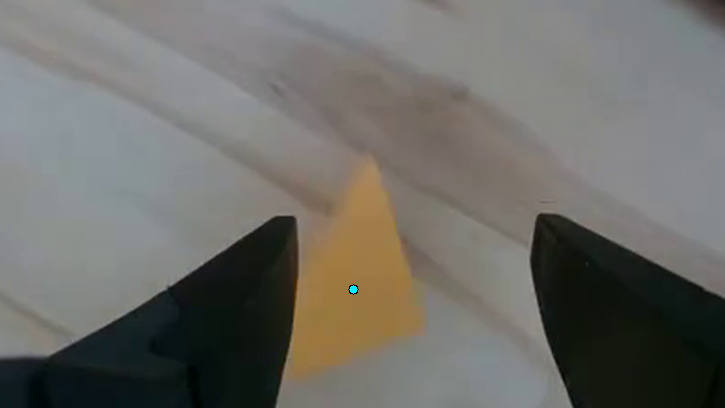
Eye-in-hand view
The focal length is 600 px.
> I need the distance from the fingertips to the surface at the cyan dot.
About 0.058 m.
